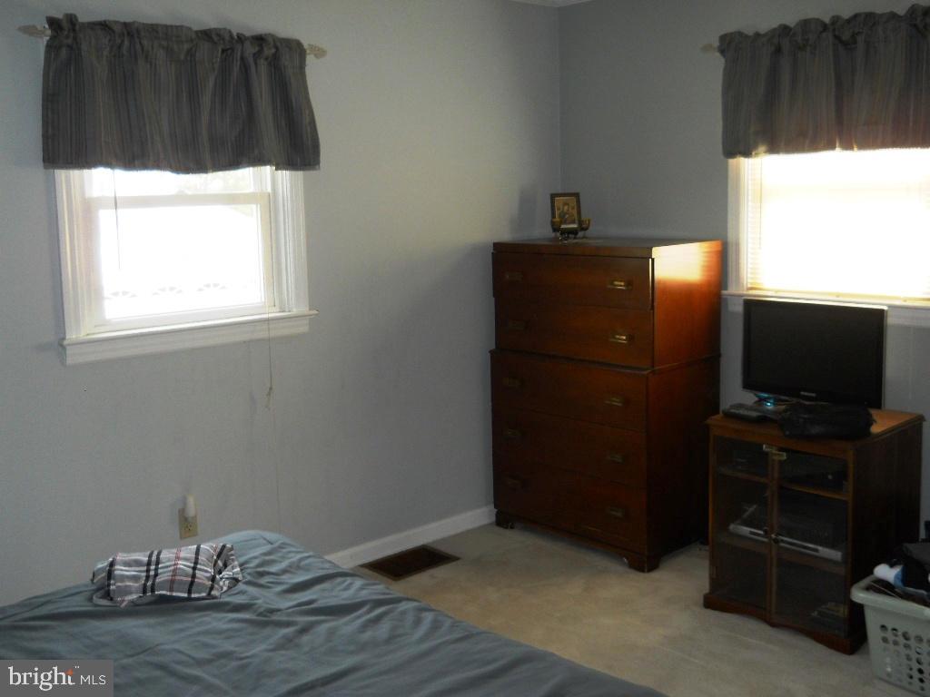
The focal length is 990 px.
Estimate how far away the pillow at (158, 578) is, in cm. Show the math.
Edges: (90, 585), (240, 565)
Real size: about 38.8 cm
Size in the image = sqrt((240 - 90)^2 + (585 - 565)^2) = 151 px
Distance from the camera = focal length * real size / size in the image = 990 * 38.8 / 151 = 254.4 cm
